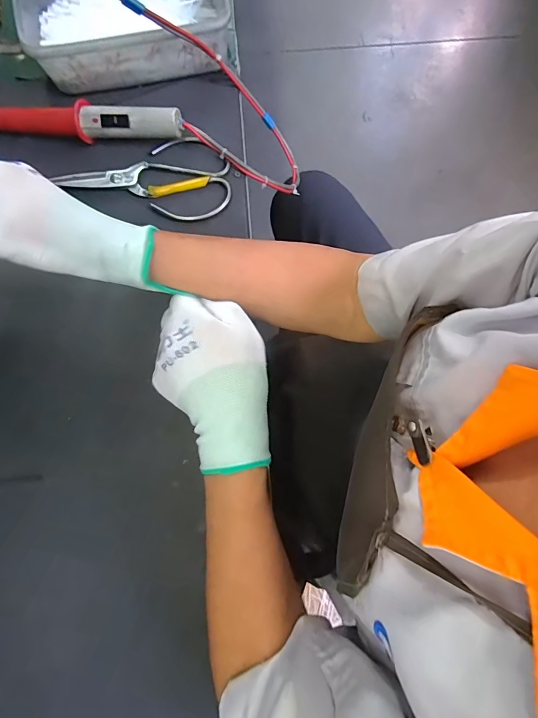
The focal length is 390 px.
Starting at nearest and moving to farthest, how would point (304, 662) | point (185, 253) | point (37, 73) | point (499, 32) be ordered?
point (304, 662)
point (185, 253)
point (37, 73)
point (499, 32)

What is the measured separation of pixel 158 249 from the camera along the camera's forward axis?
11.23 inches

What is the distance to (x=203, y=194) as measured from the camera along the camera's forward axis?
412 mm

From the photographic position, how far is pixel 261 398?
0.30 metres

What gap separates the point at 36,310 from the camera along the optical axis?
1.316 ft

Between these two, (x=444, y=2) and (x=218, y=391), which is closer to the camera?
(x=218, y=391)

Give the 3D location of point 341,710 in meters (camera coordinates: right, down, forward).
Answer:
(0.036, 0.168, 0.211)

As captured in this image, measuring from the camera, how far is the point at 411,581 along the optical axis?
0.21 meters

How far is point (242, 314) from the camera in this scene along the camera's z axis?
0.31 metres

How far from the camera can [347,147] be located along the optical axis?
122.1cm

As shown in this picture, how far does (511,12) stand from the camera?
4.228ft

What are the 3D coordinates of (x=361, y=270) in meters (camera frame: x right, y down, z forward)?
(0.080, -0.078, 0.324)

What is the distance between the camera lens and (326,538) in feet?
1.38

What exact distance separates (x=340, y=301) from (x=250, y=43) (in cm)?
139.4

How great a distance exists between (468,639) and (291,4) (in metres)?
1.97

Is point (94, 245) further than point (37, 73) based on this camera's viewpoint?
No

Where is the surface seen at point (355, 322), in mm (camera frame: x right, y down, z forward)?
(79, -35, 349)

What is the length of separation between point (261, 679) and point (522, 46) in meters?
1.94

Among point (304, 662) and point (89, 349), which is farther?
point (89, 349)

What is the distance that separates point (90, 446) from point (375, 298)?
0.984ft

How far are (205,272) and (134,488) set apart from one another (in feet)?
0.71

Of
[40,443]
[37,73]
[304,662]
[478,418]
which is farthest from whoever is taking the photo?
[37,73]

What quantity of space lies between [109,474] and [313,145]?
1190mm
